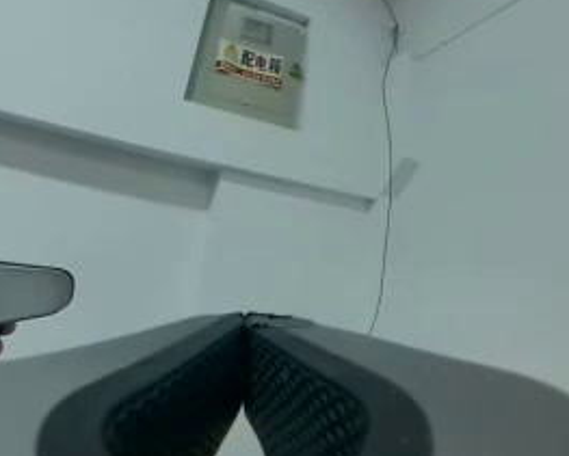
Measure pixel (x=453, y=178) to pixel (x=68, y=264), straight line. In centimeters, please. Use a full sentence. The segment joining pixel (x=453, y=178) and pixel (x=68, y=264) has a length of 135.8cm.
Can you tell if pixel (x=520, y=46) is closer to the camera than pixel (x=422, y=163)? yes
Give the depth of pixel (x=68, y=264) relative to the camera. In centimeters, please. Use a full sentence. As far as I can tell, pixel (x=68, y=264) is 95.5cm from the camera.
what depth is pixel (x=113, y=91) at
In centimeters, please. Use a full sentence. The camera is separated from pixel (x=113, y=91) by 87.8cm.
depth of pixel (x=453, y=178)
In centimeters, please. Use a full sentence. Relative to the camera, pixel (x=453, y=178) sits at a depth of 111.8cm.
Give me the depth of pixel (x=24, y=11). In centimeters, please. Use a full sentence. The range from the camera to pixel (x=24, y=11) is 71.9cm.
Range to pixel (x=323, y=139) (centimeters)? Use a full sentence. The depth of pixel (x=323, y=139) is 121.1cm.
